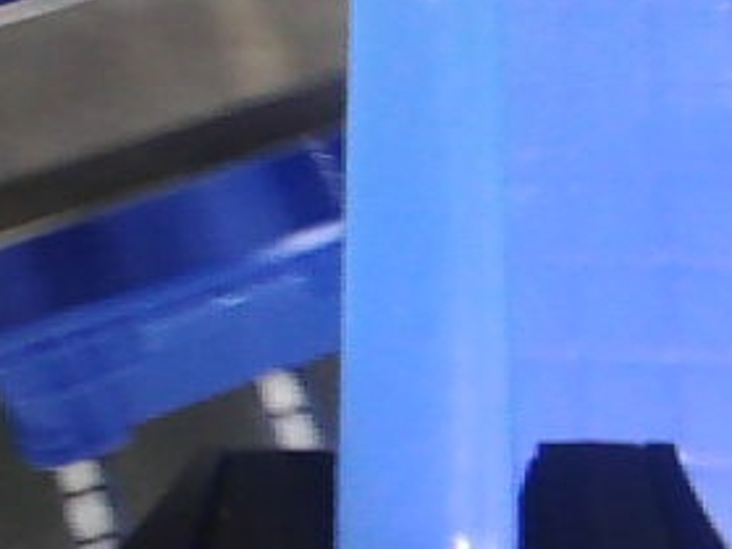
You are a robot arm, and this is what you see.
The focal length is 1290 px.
The point at (554, 379) is at a depth of 0.28 m.
The depth of the point at (536, 11) is 0.31 m.
The distance between the camera and the point at (93, 350) comes out to 0.81 m.
Going straight from the point at (536, 11) to the point at (114, 379) covers 0.58 m.
From the lens, the point at (114, 379) is about 0.84 m away.
Looking through the camera, the point at (628, 319) is about 0.29 m away.
The depth at the point at (203, 35) is 0.40 m.
